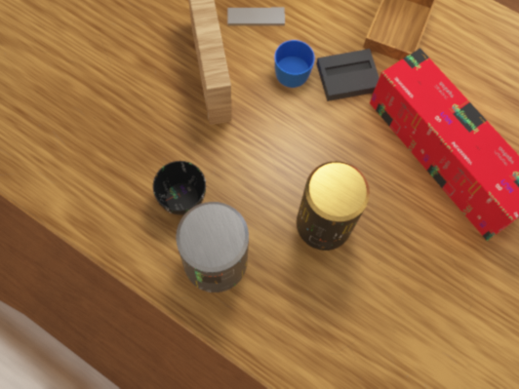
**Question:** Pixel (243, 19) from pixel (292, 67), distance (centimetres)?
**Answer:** 10 centimetres.

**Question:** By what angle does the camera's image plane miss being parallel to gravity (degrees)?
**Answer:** 70°.

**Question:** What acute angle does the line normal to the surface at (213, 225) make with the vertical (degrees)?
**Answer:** 0°.

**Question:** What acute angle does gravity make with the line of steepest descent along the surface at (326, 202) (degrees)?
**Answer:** 90°.

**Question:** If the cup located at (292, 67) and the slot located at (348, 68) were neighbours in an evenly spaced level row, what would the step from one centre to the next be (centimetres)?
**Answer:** 7 centimetres.

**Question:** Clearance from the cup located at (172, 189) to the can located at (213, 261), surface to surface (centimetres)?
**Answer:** 2 centimetres.

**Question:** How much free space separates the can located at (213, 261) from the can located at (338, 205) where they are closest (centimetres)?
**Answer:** 7 centimetres.

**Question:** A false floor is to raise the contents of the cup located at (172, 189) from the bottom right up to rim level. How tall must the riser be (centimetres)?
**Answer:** 4 centimetres.

